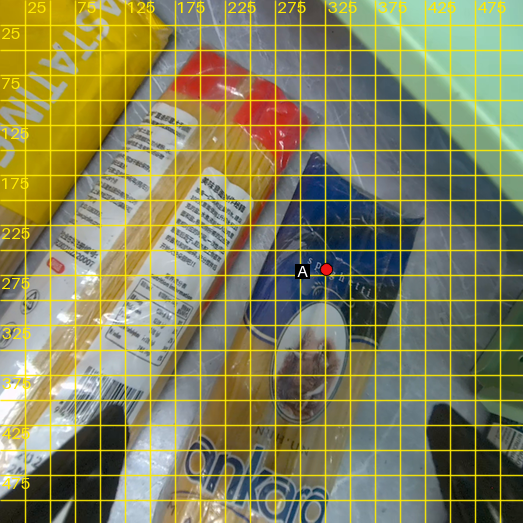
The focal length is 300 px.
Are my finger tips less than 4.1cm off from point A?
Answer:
No
